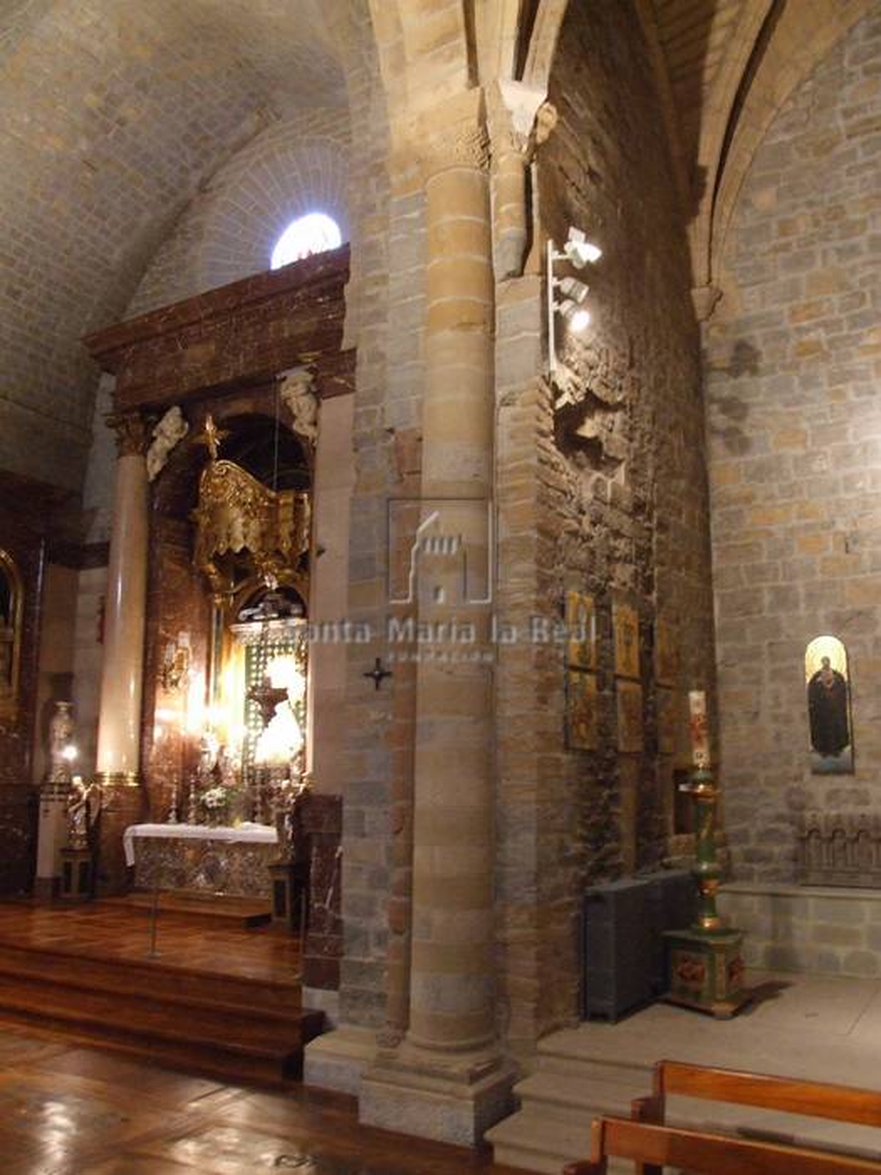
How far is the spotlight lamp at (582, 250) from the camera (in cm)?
636.3
